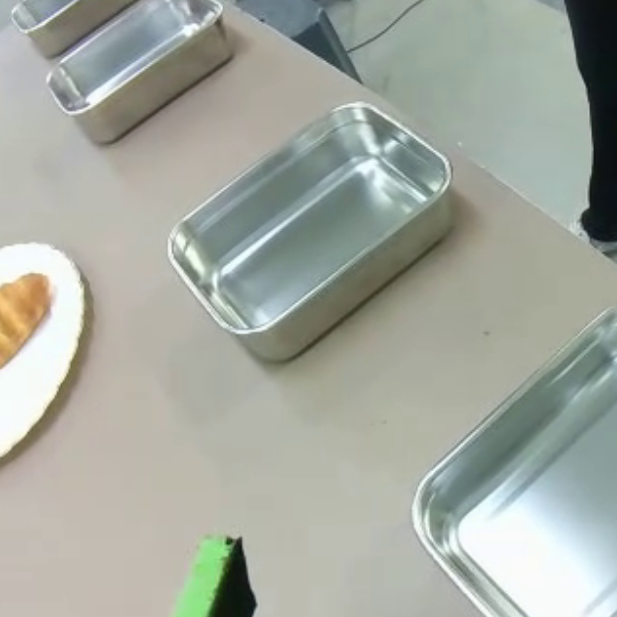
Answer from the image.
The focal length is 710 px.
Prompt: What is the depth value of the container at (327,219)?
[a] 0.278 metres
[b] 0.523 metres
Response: [b] 0.523 metres

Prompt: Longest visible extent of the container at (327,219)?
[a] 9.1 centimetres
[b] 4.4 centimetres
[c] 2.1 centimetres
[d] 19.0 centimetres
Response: [d] 19.0 centimetres

